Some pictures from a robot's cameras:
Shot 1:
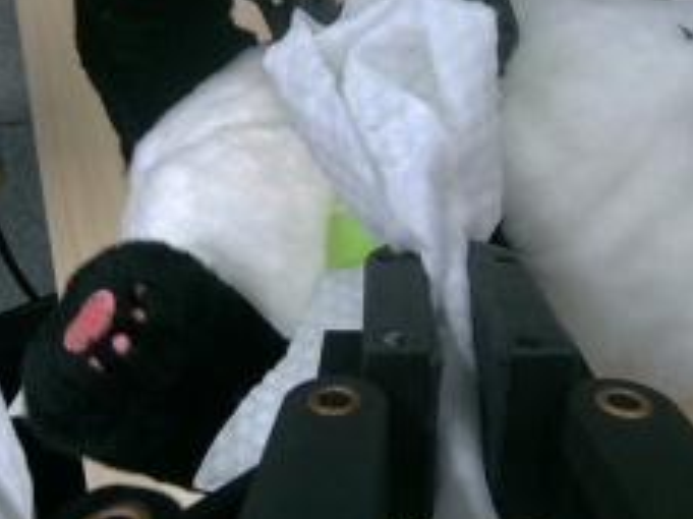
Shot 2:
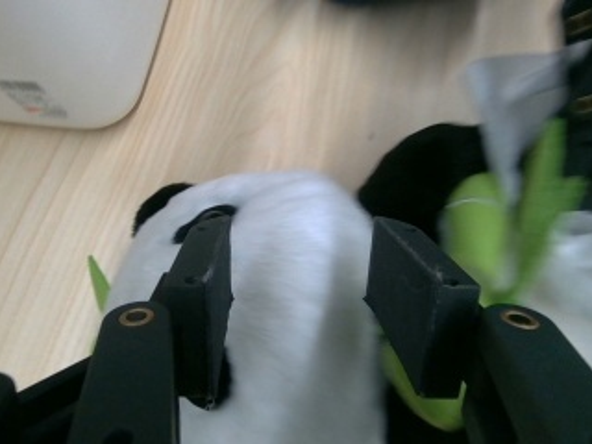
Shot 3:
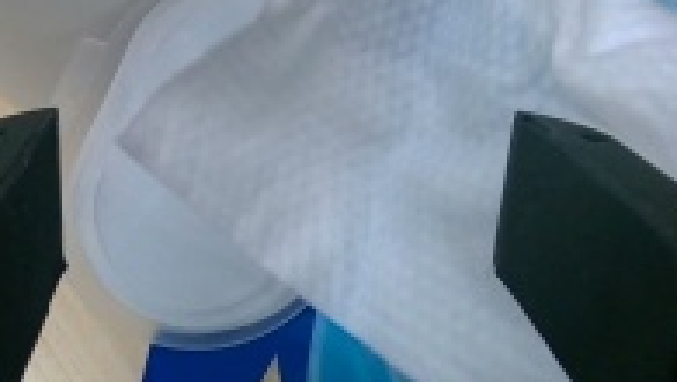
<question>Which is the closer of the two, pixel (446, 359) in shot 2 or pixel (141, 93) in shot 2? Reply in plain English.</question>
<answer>Looks like pixel (446, 359) in shot 2.</answer>
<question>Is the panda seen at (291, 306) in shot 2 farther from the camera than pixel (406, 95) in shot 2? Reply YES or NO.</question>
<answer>NO</answer>
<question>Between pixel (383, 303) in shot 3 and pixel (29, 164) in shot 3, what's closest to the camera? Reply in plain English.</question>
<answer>Pixel (29, 164) in shot 3 is in front.</answer>
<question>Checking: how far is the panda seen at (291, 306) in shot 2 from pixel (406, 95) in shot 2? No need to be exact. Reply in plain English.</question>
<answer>I get 19 centimetres.</answer>
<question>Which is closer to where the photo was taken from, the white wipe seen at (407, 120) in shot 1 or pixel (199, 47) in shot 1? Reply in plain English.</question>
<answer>It's the white wipe seen at (407, 120) in shot 1.</answer>
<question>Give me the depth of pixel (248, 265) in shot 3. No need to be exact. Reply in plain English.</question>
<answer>Somewhere near 15 centimetres.</answer>
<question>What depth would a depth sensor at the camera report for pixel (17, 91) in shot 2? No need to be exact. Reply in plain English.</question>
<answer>Close to 20 centimetres.</answer>
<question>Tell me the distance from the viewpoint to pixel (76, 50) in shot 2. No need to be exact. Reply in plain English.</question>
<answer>Approximately 19 centimetres.</answer>
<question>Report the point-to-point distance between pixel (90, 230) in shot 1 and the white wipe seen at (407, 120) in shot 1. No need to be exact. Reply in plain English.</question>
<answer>Best guess: 24 centimetres.</answer>
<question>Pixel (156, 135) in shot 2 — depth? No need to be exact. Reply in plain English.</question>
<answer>The depth is 25 centimetres.</answer>
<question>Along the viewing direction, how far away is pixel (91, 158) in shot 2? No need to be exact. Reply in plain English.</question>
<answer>That's 25 centimetres.</answer>
